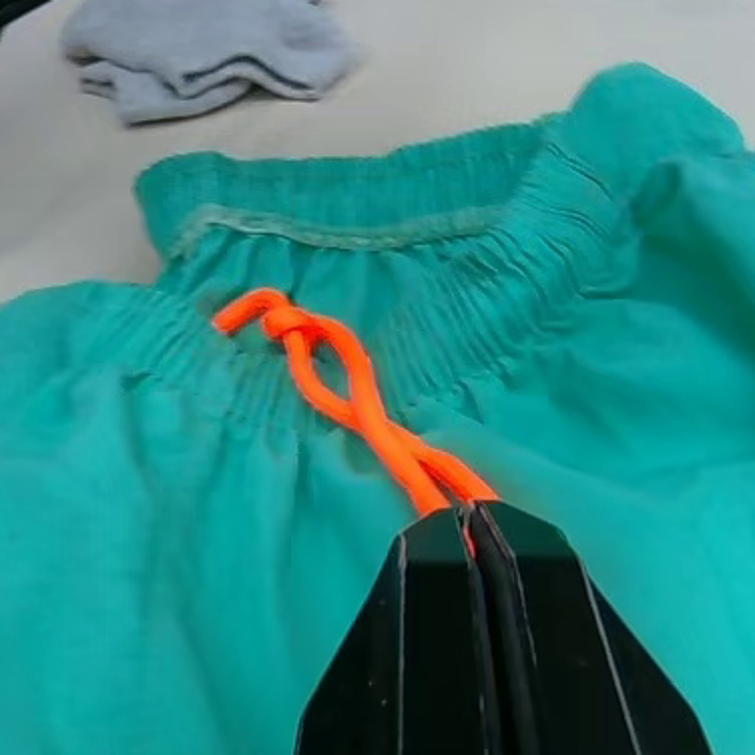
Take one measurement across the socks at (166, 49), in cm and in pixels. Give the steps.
Real size: about 14.4 cm
Edge pixels: (72, 62), (337, 26)
Apparent size = sqrt((337 - 72)^2 + (62 - 26)^2) = 267 px
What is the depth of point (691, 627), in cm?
12.6
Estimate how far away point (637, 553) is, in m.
0.13
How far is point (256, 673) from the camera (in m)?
0.13
